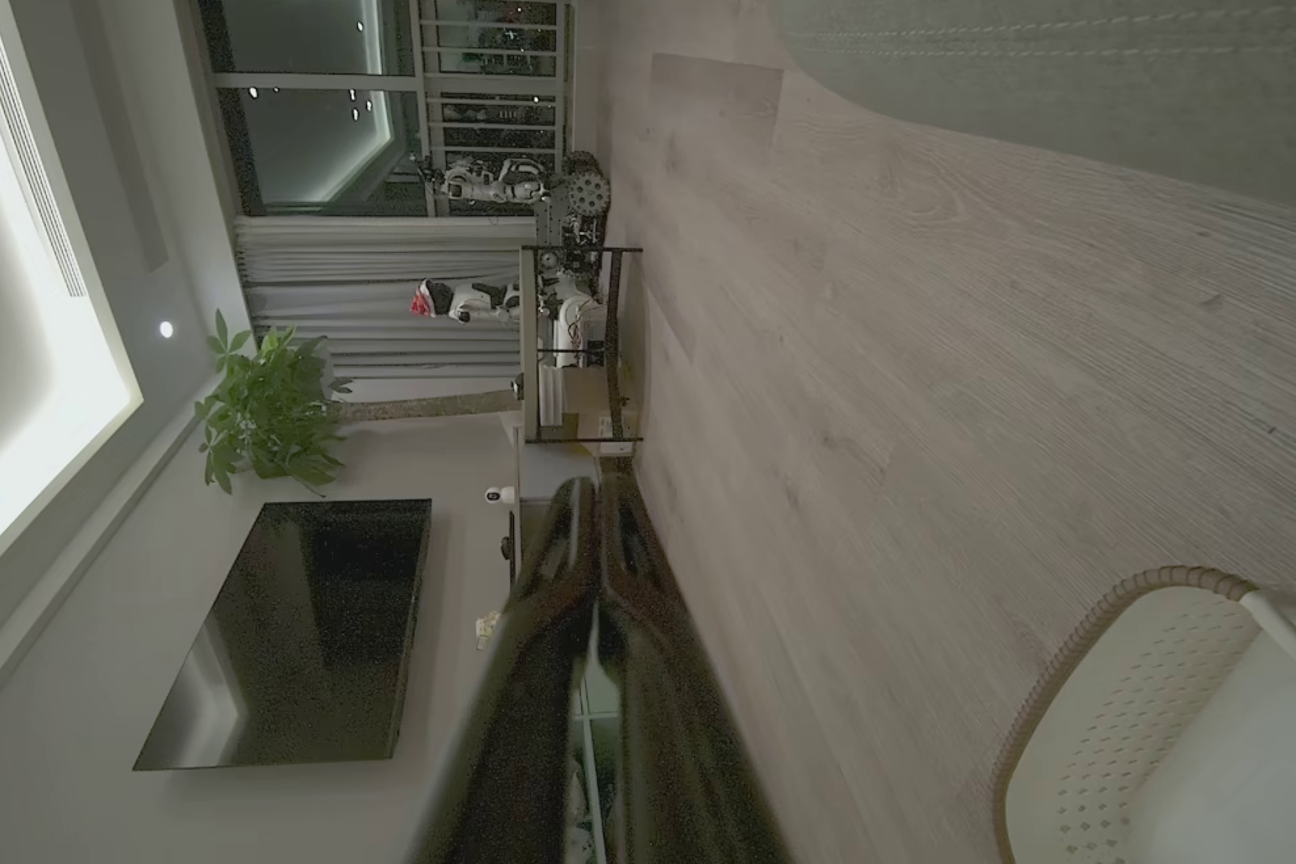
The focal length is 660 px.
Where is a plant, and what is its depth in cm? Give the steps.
Position in the image: (272, 412)
Endpoints: (200, 400), (336, 412)
Size in the image = √((336 - 200)² + (412 - 400)²) = 137 px
Physical size ≈ 77.1 cm
Distance = focal length · physical size / size in the image = 660 · 77.1 / 137 = 371.4 cm
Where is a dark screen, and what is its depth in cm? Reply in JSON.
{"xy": [303, 628], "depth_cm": 250.4}
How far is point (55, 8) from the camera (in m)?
3.047
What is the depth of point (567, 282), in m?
3.836
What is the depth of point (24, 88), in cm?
277.9
